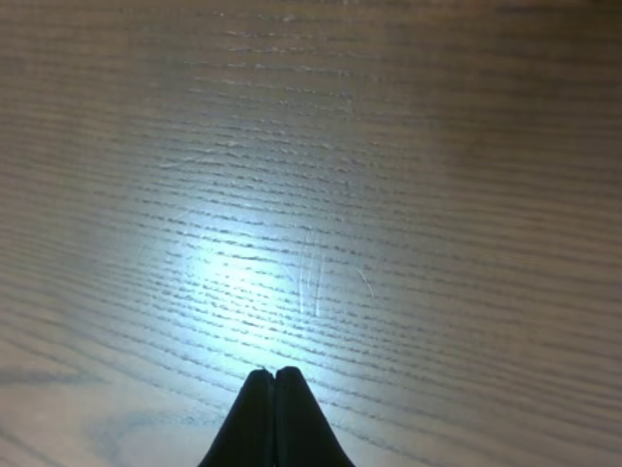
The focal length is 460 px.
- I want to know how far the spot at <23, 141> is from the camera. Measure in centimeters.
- 18.7 centimeters.
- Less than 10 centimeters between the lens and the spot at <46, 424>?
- No.
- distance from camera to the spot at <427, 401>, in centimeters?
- 18.6 centimeters.
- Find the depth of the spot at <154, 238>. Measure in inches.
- 7.4 inches.
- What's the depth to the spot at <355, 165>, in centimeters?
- 16.3 centimeters.
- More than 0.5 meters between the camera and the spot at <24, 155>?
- No.
